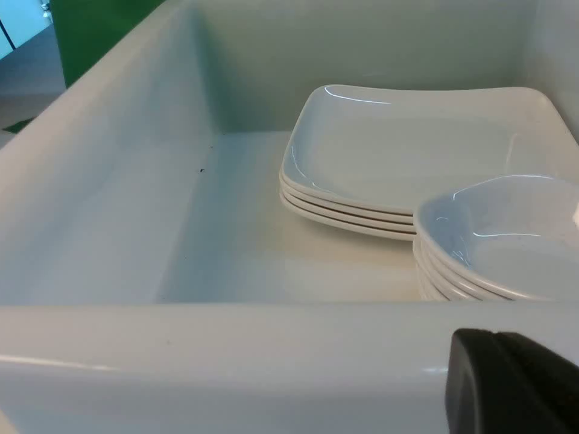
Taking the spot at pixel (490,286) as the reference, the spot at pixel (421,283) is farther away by 1.9 inches.
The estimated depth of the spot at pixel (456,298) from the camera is 10.7 inches.
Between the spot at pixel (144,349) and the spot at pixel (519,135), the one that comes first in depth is the spot at pixel (144,349).
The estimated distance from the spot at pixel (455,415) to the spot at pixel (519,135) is 16.5 inches.
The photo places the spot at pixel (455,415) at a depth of 4.3 inches.
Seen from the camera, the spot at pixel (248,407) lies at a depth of 5.3 inches.
